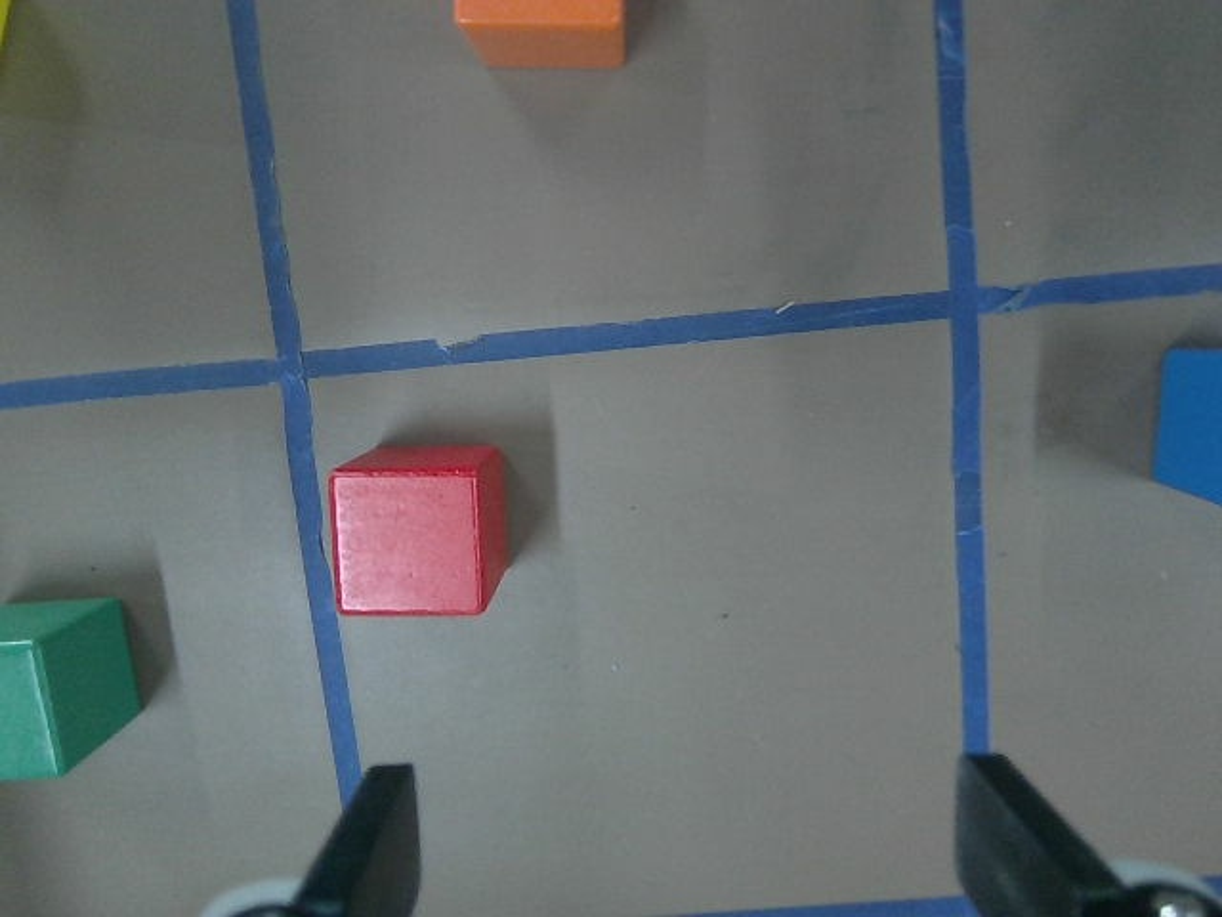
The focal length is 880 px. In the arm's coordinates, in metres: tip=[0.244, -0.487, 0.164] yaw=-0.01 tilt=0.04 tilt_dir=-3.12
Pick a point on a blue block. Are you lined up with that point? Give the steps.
Blue block: pixel (1190, 415)
Where the gripper would land: (667, 568)
Gap right in the picture ≈ 0.180 m
Gap up in the picture ≈ 0.058 m
Picture right, in the arm's axes = (cos(yaw), sin(yaw)) = (cos(-0.01), sin(-0.01)) = (1.000, -0.010)
Picture up, in the arm's axes = (-sin(yaw), cos(yaw)) = (0.010, 1.000)
Move = gap right × picture right + gap up × picture up = 0.180 × (1.000, -0.010) + 0.058 × (0.010, 1.000) = (0.181, 0.056) m
Target = tip + move = (0.244, -0.487) + (0.181, 0.056) = (0.425, -0.431) m
Distance to move = √(0.181² + 0.056²) = 0.189 m
Lined up (within 0.02 m)? 0.189 ≥ 0.02, so no
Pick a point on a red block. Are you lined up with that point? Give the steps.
Red block: pixel (417, 514)
Where the gripper would land: (667, 568)
Gap right in the picture ≈ -0.080 m
Gap up in the picture ≈ 0.030 m
Picture right, in the arm's axes = (cos(yaw), sin(yaw)) = (cos(-0.01), sin(-0.01)) = (1.000, -0.010)
Picture up, in the arm's axes = (-sin(yaw), cos(yaw)) = (0.010, 1.000)
Move = gap right × picture right + gap up × picture up = -0.080 × (1.000, -0.010) + 0.030 × (0.010, 1.000) = (-0.080, 0.031) m
Target = tip + move = (0.244, -0.487) + (-0.080, 0.031) = (0.164, -0.456) m
Distance to move = √((-0.080)² + 0.031²) = 0.086 m
Lined up (within 0.02 m)? 0.086 ≥ 0.02, so no
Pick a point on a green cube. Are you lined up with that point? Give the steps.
Green cube: pixel (69, 696)
Where the gripper would land: (667, 568)
Gap right in the picture ≈ -0.210 m
Gap up in the picture ≈ -0.035 m
Picture right, in the arm's axes = (cos(yaw), sin(yaw)) = (cos(-0.01), sin(-0.01)) = (1.000, -0.010)
Picture up, in the arm's axes = (-sin(yaw), cos(yaw)) = (0.010, 1.000)
Move = gap right × picture right + gap up × picture up = -0.210 × (1.000, -0.010) + (-0.035) × (0.010, 1.000) = (-0.210, -0.033) m
Target = tip + move = (0.244, -0.487) + (-0.210, -0.033) = (0.034, -0.520) m
Distance to move = √((-0.210)² + (-0.033)²) = 0.213 m
Lined up (within 0.02 m)? 0.213 ≥ 0.02, so no
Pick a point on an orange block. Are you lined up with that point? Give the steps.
Orange block: pixel (516, 33)
Where the gripper would land: (667, 568)
Gap right in the picture ≈ -0.045 m
Gap up in the picture ≈ 0.179 m
Picture right, in the arm's axes = (cos(yaw), sin(yaw)) = (cos(-0.01), sin(-0.01)) = (1.000, -0.010)
Picture up, in the arm's axes = (-sin(yaw), cos(yaw)) = (0.010, 1.000)
Move = gap right × picture right + gap up × picture up = -0.045 × (1.000, -0.010) + 0.179 × (0.010, 1.000) = (-0.043, 0.179) m
Target = tip + move = (0.244, -0.487) + (-0.043, 0.179) = (0.201, -0.308) m
Distance to move = √((-0.043)² + 0.179²) = 0.184 m
Lined up (within 0.02 m)? 0.184 ≥ 0.02, so no
